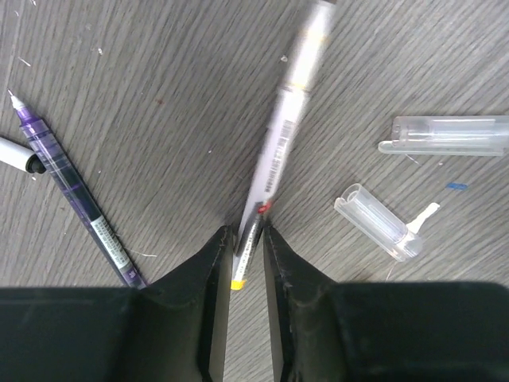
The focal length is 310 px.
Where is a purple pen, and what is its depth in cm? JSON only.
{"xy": [43, 142], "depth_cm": 13.6}
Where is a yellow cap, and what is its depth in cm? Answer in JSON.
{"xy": [237, 286], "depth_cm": 15.7}
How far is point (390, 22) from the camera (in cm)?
10.2
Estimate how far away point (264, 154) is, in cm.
12.6
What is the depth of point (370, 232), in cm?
13.7
